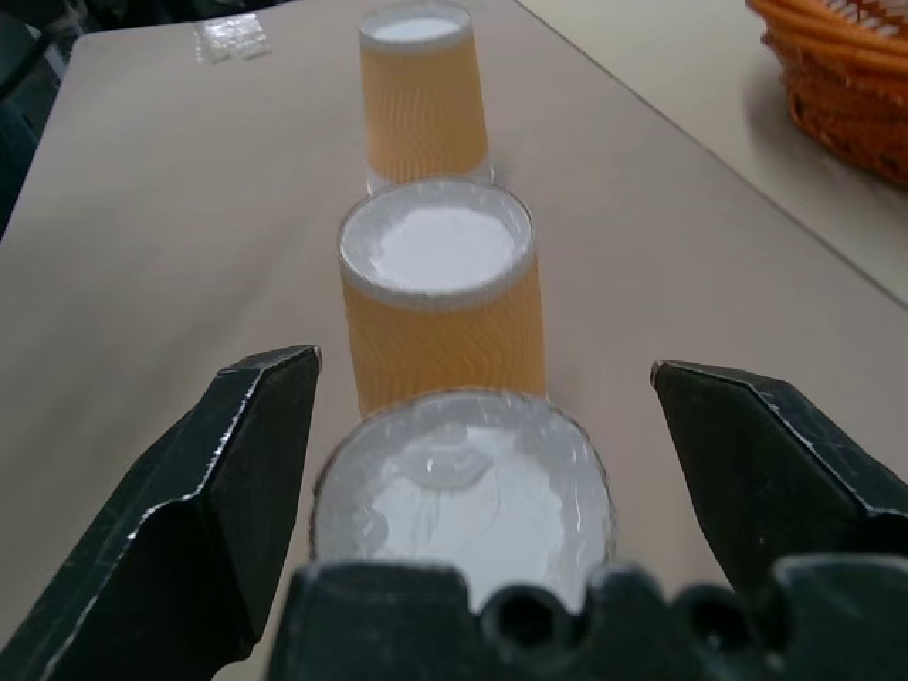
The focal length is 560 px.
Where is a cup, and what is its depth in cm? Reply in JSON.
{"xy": [420, 70], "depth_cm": 25.1}
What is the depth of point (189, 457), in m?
0.061
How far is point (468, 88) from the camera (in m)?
0.275
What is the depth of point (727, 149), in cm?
32.9
